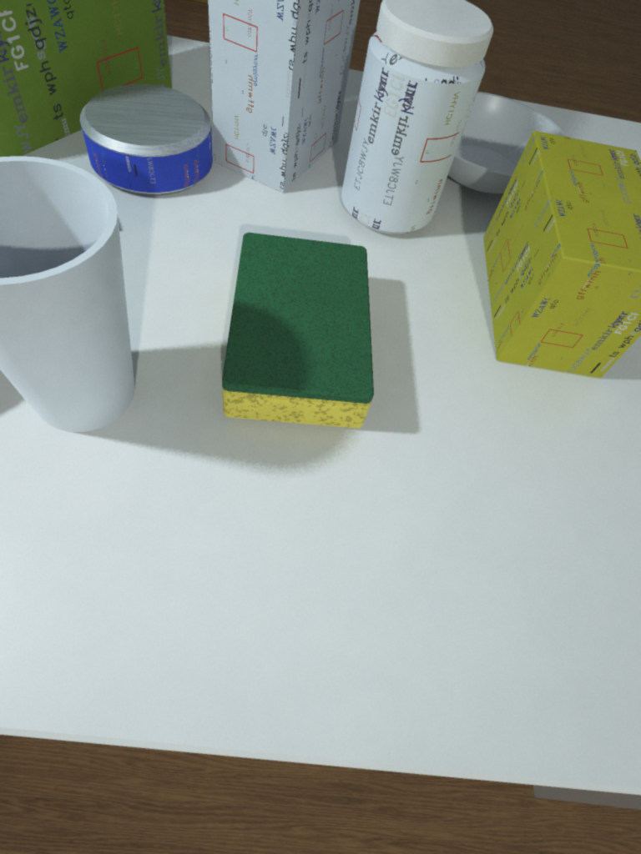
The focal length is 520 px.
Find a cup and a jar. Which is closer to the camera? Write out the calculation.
Cup: at (67, 303), depth: about 18.3 cm
Jar: at (413, 109), depth: about 29.7 cm
Comparison: 18.3 < 29.7
Closer: cup
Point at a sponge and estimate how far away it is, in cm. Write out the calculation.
Position in the image: (300, 334)
Edge pixels: (231, 324), (370, 336)
Size in the image = sqrt((370 - 231)^2 + (336 - 324)^2) = 140 px
True size: about 7.3 cm
Distance from the camera = focal length * true size / size in the image = 520 * 7.3 / 140 = 27.1 cm
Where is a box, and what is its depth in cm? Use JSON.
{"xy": [567, 257], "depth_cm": 25.4}
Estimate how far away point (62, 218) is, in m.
0.218
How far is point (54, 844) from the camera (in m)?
0.665
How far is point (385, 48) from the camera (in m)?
0.289
